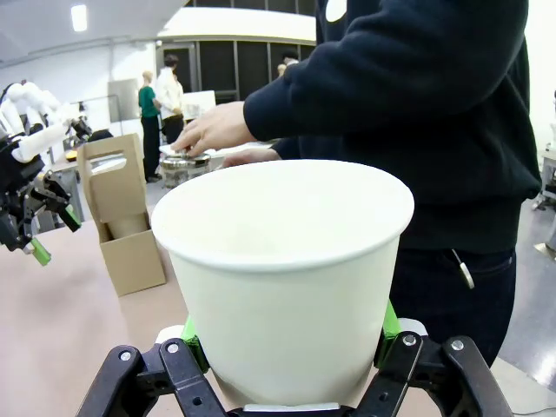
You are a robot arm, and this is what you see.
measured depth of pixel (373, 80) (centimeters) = 24
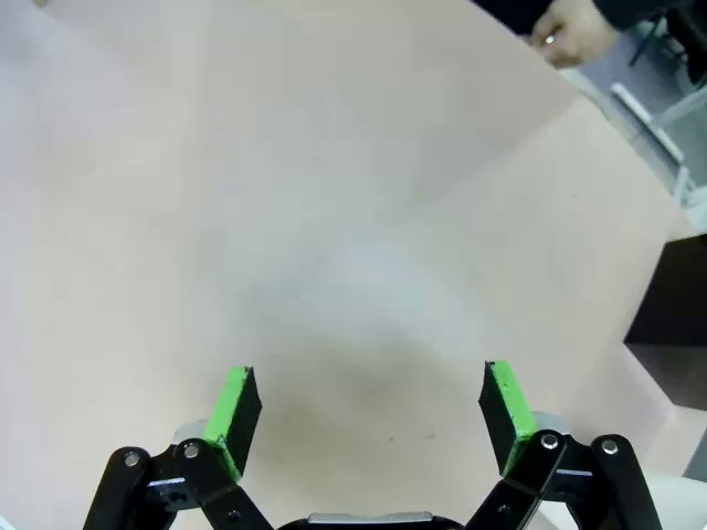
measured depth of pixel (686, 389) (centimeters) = 25
